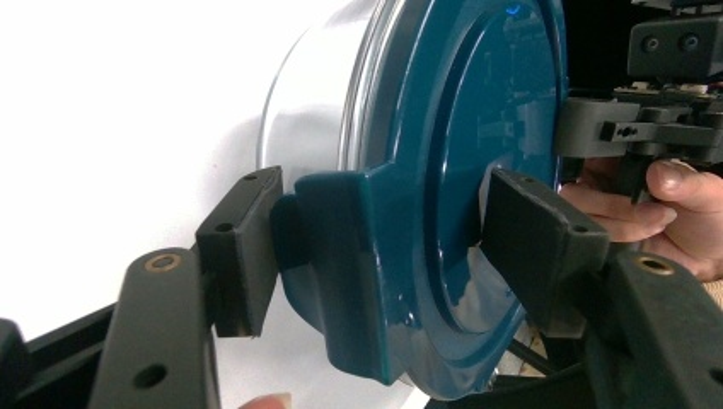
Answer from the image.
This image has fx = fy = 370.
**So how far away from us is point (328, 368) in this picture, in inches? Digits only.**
6.0

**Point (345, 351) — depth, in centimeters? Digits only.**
9.1

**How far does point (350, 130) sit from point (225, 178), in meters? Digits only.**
0.073

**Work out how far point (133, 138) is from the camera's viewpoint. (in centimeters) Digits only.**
12.2

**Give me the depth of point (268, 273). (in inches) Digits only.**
3.6

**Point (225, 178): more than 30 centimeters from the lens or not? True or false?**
False

